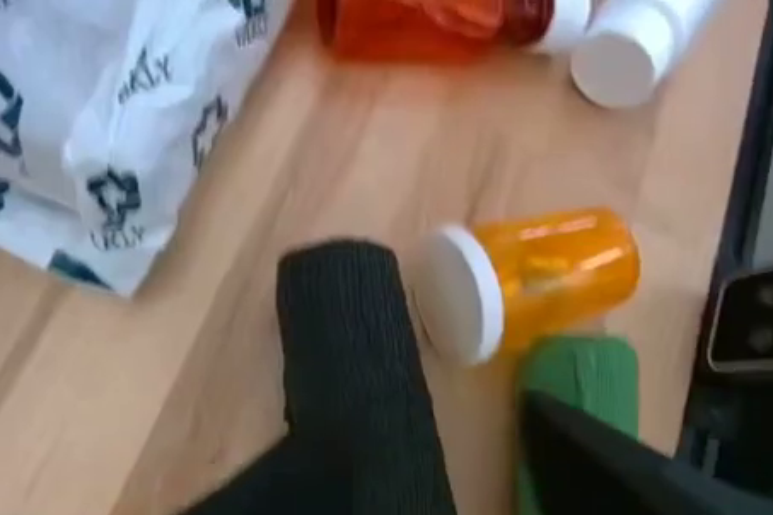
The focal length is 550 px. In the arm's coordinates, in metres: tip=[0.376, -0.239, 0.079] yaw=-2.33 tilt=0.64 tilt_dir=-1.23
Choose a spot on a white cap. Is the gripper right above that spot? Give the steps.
White cap: at (456, 289)
Spot straight below the gripper: (341, 417)
Error right in the image ≈ 0.025 m
Error up in the image ≈ 0.036 m
Image right, in the arm's axes = (cos(yaw), sin(yaw)) = (cos(-2.33), sin(-2.33)) = (-0.688, -0.725)
Image up, in the arm's axes = (-sin(yaw), cos(yaw)) = (0.725, -0.688)
Move = error right × image right + error up × image up = 0.025 × (-0.688, -0.725) + 0.036 × (0.725, -0.688) = (0.009, -0.043) m
Target = tip + move = (0.376, -0.239) + (0.009, -0.043) = (0.385, -0.282) m
Length of the move = √(0.009² + (-0.043)²) = 0.044 m
Lined up (within 0.02 m)? 0.044 ≥ 0.02, so no
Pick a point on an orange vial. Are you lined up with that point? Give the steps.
Orange vial: at (528, 275)
Spot straight below the gripper: (341, 417)
Error right in the image ≈ 0.046 m
Error up in the image ≈ 0.041 m
Image right, in the arm's axes = (cos(yaw), sin(yaw)) = (cos(-2.33), sin(-2.33)) = (-0.688, -0.725)
Image up, in the arm's axes = (-sin(yaw), cos(yaw)) = (0.725, -0.688)
Move = error right × image right + error up × image up = 0.046 × (-0.688, -0.725) + 0.041 × (0.725, -0.688) = (-0.002, -0.062) m
Target = tip + move = (0.376, -0.239) + (-0.002, -0.062) = (0.374, -0.301) m
Length of the move = √((-0.002)² + (-0.062)²) = 0.062 m
Lined up (within 0.02 m)? 0.062 ≥ 0.02, so no
